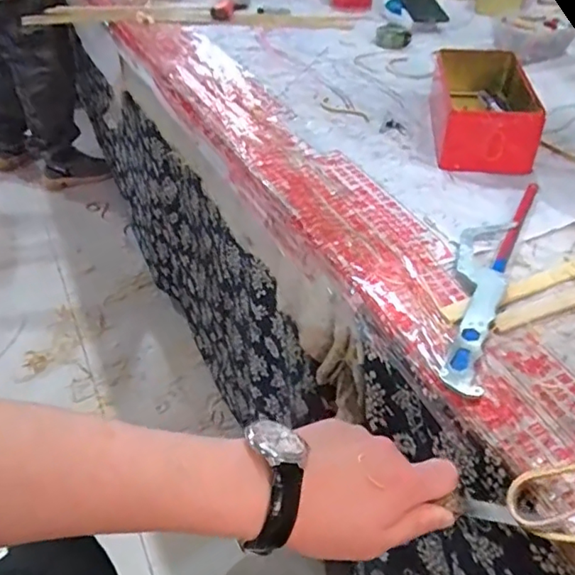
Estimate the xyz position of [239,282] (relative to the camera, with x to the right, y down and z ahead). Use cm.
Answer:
(-7.5, -0.8, 87.4)

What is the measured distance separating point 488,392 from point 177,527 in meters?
0.25

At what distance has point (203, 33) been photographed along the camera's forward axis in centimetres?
108.9

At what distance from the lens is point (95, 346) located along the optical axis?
1.43 metres

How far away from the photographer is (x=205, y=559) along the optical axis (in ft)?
3.25

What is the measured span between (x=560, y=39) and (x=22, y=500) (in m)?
1.11

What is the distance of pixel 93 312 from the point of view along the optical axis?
145.1cm

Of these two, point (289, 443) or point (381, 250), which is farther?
point (381, 250)

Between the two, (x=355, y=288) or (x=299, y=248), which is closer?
(x=355, y=288)

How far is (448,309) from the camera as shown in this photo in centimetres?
49.5

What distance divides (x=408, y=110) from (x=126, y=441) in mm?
679

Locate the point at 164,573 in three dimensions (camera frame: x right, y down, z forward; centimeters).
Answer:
(-21.5, 49.9, 97.8)

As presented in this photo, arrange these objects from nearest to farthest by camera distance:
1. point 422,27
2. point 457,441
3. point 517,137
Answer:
point 457,441 → point 517,137 → point 422,27

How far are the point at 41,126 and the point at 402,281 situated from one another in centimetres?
175.6

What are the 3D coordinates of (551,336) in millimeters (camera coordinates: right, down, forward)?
(228, 43, 482)

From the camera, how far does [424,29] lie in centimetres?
112.6

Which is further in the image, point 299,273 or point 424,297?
point 299,273

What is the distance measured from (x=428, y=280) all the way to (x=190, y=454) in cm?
28.8

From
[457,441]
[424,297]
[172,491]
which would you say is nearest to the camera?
[172,491]

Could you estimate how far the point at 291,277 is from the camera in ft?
2.06

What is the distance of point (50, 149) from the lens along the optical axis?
177.0 centimetres

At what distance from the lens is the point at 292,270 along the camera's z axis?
62.0cm

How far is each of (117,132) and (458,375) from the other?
1156 millimetres
